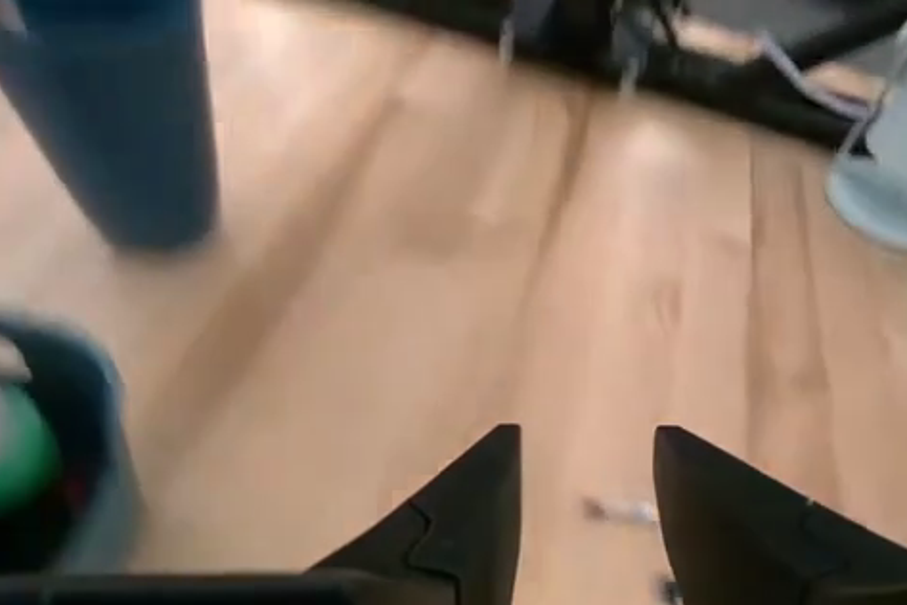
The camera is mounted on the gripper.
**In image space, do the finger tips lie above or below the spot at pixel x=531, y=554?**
above

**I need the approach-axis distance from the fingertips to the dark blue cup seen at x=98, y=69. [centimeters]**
15.9

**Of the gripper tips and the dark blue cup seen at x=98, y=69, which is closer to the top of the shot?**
the dark blue cup seen at x=98, y=69

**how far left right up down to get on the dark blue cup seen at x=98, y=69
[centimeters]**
17.7 left, 7.6 up

